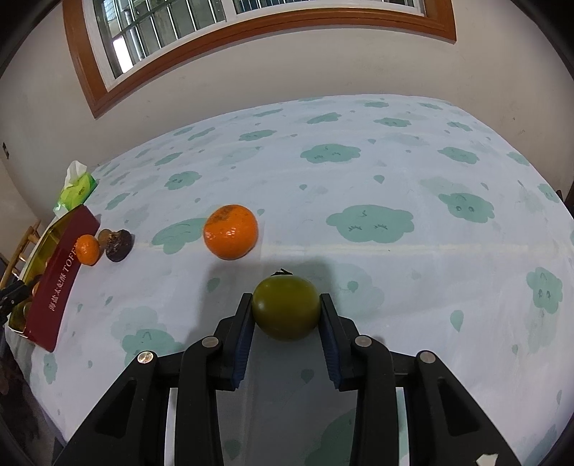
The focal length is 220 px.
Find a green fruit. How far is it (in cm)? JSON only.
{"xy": [286, 306], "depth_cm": 9.9}
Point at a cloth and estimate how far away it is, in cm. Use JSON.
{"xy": [433, 235], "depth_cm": 14.5}
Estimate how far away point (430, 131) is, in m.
0.26
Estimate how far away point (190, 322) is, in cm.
13.9
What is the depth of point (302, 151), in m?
0.26
